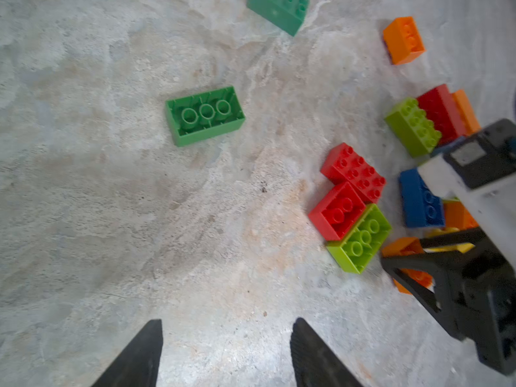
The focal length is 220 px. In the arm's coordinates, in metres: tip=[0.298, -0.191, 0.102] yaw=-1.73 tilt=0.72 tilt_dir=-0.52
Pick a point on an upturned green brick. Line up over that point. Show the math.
Upturned green brick: pixel (205, 115)
Spot straight below the gripper: (195, 289)
Error right in the picture ≈ 0.003 m
Error up in the picture ≈ 0.139 m
Picture right, in the arm's axes = (cos(yaw), sin(yaw)) = (cos(-1.73), sin(-1.73)) = (-0.159, -0.987)
Picture up, in the arm's axes = (-sin(yaw), cos(yaw)) = (0.987, -0.159)
Move = error right · picture right + error up · picture up = 0.003 · (-0.159, -0.987) + 0.139 · (0.987, -0.159) = (0.137, -0.025) m
Target = tip + move = (0.298, -0.191) + (0.137, -0.025) = (0.435, -0.216) m
Distance to move = √(0.137² + (-0.025)²) = 0.139 m
Lined up before the move (within 0.02 m)? 0.139 ≥ 0.02, so no
